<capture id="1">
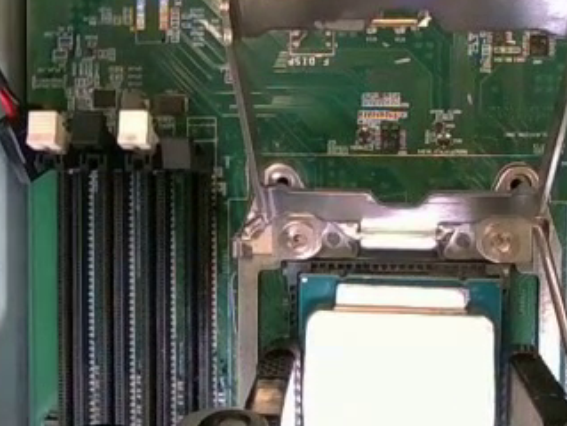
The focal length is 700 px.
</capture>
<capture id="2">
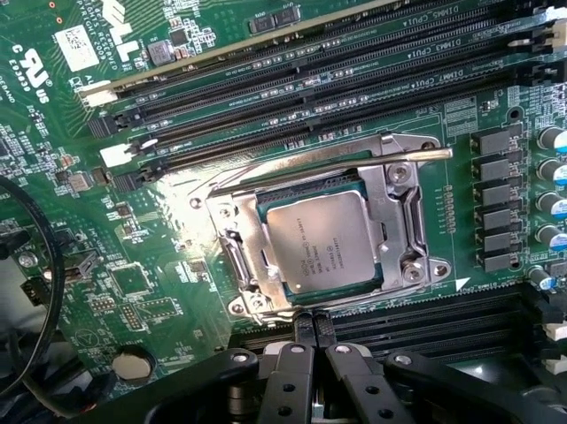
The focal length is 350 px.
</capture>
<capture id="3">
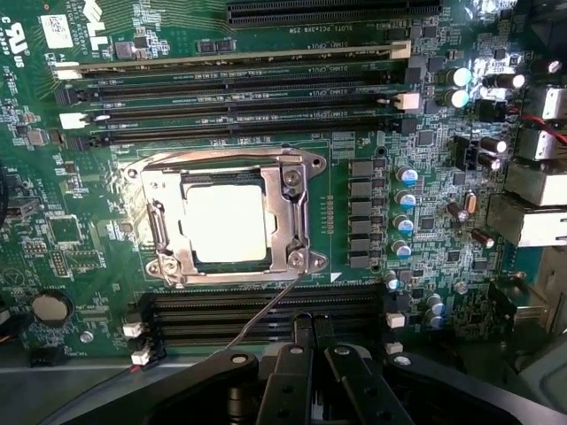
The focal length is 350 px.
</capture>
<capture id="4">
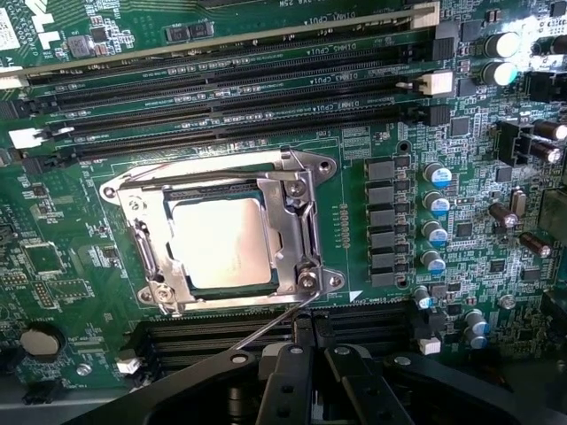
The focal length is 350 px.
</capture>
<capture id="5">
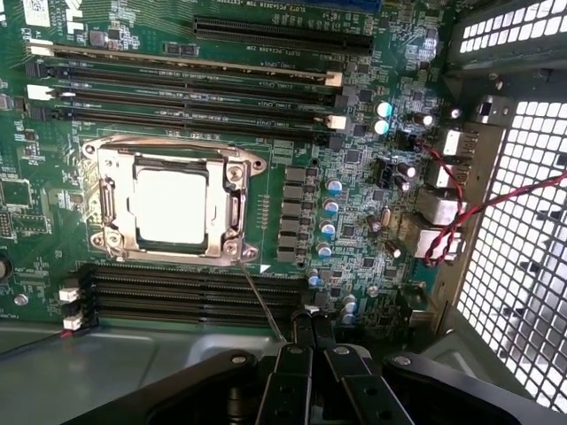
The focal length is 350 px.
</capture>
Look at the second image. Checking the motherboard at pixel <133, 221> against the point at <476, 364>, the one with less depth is the motherboard at pixel <133, 221>.
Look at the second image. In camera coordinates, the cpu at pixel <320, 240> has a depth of 14.1 cm.
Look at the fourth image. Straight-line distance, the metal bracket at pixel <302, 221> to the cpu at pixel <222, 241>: 3.6 cm.
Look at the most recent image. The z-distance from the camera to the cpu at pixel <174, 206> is 19.9 cm.
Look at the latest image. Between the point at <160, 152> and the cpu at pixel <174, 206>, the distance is 3.1 cm.
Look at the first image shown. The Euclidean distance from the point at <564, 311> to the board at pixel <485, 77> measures 5.7 cm.
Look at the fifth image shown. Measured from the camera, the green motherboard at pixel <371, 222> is 20.5 cm away.
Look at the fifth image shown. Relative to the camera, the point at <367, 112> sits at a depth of 19.2 cm.
